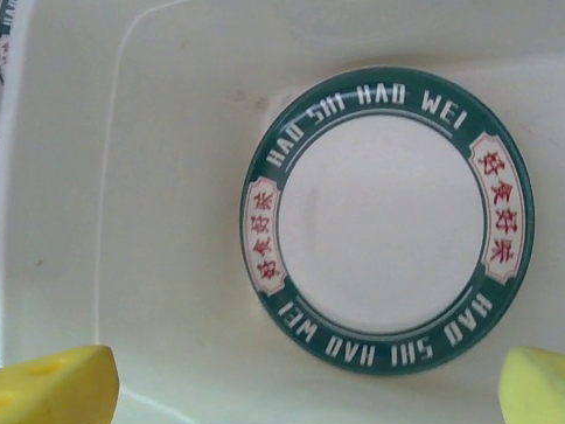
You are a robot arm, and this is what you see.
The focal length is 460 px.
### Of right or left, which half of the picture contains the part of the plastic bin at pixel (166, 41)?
left

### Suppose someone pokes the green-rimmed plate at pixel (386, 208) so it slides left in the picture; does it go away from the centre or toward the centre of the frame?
toward the centre

